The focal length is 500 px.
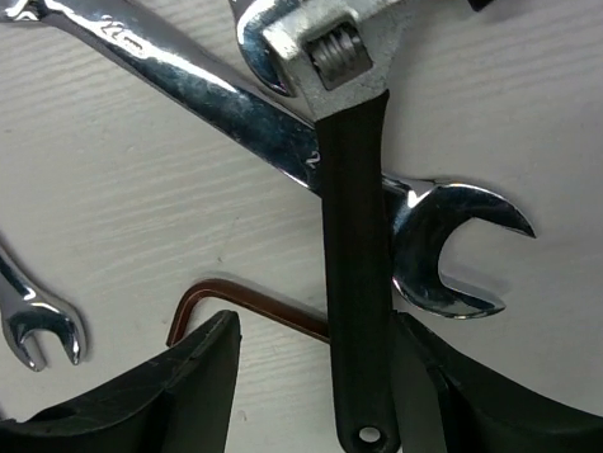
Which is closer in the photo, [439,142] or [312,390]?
[439,142]

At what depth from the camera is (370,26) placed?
14.8cm

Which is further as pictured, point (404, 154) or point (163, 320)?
point (163, 320)

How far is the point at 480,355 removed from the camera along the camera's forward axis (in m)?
0.176

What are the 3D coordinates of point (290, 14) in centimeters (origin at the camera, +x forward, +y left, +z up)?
(15.0, 0.3, 6.2)

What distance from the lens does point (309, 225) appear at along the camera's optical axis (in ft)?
0.573

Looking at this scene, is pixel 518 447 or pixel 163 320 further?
pixel 163 320

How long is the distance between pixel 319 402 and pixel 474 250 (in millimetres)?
84

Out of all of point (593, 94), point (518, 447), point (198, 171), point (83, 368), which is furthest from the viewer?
point (83, 368)

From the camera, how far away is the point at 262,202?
17.5 cm

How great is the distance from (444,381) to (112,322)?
150 millimetres

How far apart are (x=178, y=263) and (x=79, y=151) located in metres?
0.053

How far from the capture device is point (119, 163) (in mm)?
180

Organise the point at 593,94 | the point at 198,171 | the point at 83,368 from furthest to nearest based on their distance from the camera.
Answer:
the point at 83,368, the point at 198,171, the point at 593,94

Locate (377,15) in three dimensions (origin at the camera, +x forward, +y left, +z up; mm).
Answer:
(149, -22, 62)

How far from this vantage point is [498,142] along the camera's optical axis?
157 mm

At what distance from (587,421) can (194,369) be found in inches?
2.69

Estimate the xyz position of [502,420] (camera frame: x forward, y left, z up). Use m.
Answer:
(0.066, -0.027, -0.026)

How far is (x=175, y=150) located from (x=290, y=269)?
0.058 metres

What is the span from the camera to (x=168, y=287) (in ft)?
0.624

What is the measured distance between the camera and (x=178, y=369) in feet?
0.314

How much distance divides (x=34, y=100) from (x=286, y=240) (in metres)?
0.102

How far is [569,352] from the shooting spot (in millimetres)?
170
